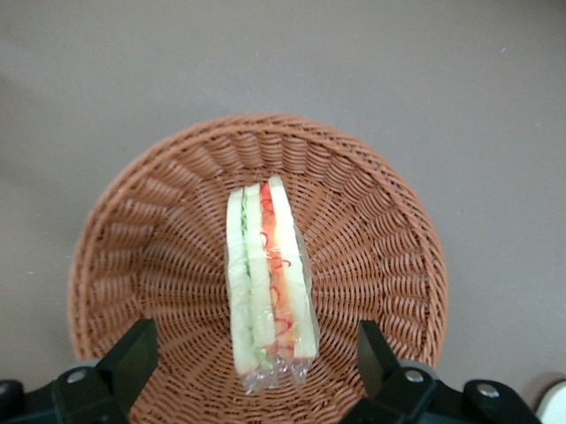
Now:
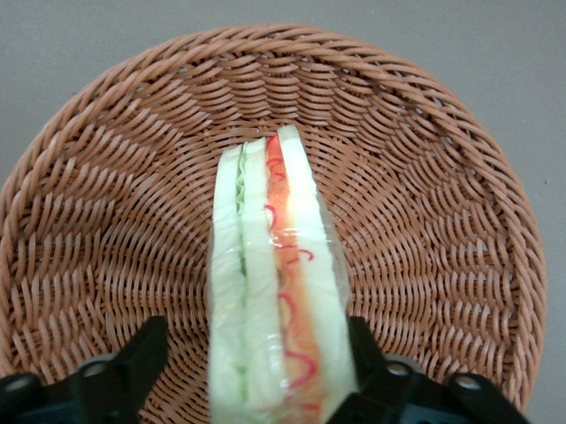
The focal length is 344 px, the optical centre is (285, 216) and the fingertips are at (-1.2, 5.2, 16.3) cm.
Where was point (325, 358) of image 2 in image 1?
[296, 320]
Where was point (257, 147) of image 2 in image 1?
[254, 191]
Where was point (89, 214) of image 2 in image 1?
[137, 236]
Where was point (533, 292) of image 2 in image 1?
[438, 288]
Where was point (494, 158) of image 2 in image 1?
[412, 201]
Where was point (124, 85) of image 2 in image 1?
[168, 153]
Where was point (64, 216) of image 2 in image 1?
[122, 238]
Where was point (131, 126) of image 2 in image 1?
[169, 177]
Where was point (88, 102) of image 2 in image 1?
[143, 164]
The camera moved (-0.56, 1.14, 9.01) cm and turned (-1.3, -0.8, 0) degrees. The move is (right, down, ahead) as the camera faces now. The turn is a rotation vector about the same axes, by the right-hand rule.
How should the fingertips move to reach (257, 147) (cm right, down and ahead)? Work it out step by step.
Same point in image 1: (254, 191)
Lens distortion: small
Without the rotation = (254, 191) rotated by (1.3, 0.8, 0) degrees = (259, 183)
Disparity in y = 183 - 147 = 36 px
Pixels from centre = 183 - 216 = -33 px
Depth = (focal length * move down - pixels from centre * move ahead) / disparity = (344 * 1.14 - (-33) * 9.01) / 36 = (392.16 - (-297.33)) / 36 = 689.49 / 36 = 19.2 cm
Right of the camera = (x - centre x) * depth / focal length = (257 - 285) * 19.2 / 344 = -1.6 cm
Down from the camera = (y - centre y) * depth / focal length = (147 - 216) * 19.2 / 344 = -3.9 cm
From the fingertips = (right, down, depth) - fingertips = (-1.6, -3.9, 19.2) - (-1.2, 5.2, 16.3) = (-0.4, -9.1, 2.9) cm
Would closing now pinch that exact spot? no
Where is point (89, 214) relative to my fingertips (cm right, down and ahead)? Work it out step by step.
Same point in image 1: (137, 236)
Lens distortion: small
Without the rotation = (137, 236) rotated by (1.3, 0.8, 0) degrees = (143, 228)
Disparity in x = 143 - 89 = 54 px
Pixels from centre = 143 - 285 = -142 px
Depth = (focal length * move right - pixels from centre * move ahead) / disparity = (344 * (-0.56) - (-142) * 9.01) / 54 = (-192.64 - (-1279.42)) / 54 = 1086.78 / 54 = 20.1 cm
Right of the camera = (x - centre x) * depth / focal length = (89 - 285) * 20.1 / 344 = -11.5 cm
Down from the camera = (y - centre y) * depth / focal length = (214 - 216) * 20.1 / 344 = -0.1 cm
From the fingertips = (right, down, depth) - fingertips = (-11.5, -0.1, 20.1) - (-1.2, 5.2, 16.3) = (-10.3, -5.3, 3.8) cm
Would closing now pinch that exact spot? no
